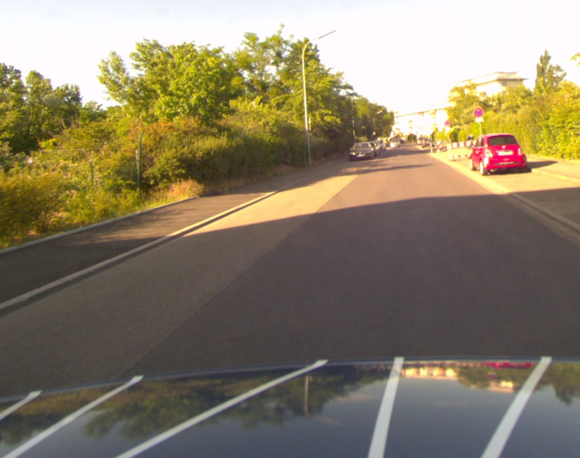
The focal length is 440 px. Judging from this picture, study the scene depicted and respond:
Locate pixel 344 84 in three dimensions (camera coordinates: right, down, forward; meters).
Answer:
(5.94, -15.68, 46.01)

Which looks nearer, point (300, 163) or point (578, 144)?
point (578, 144)

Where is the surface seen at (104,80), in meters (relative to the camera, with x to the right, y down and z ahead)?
(-12.56, -10.63, 33.23)

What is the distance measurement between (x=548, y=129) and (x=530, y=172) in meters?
3.87

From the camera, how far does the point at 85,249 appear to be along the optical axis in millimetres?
9065

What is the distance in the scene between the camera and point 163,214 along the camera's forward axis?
12.4 metres

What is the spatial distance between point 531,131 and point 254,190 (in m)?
12.6

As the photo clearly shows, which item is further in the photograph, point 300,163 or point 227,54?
point 227,54

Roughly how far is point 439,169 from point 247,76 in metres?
31.8

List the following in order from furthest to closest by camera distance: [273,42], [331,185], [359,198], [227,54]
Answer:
1. [227,54]
2. [273,42]
3. [331,185]
4. [359,198]

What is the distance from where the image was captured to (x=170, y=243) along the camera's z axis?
9266mm

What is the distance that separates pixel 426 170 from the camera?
19.3 meters

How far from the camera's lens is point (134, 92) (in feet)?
116

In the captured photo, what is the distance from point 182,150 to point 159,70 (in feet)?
70.2

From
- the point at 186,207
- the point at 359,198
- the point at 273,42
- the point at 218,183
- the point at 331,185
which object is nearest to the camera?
the point at 359,198

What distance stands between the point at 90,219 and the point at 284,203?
4.58 meters

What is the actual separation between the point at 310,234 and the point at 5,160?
12.8 meters

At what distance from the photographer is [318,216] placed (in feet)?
33.6

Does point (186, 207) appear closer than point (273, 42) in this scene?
Yes

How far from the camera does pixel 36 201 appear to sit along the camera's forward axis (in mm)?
10305

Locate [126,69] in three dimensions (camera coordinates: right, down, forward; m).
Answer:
(-11.42, -11.64, 33.69)

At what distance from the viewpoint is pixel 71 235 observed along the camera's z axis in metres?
10.4

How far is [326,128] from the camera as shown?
37.1 m
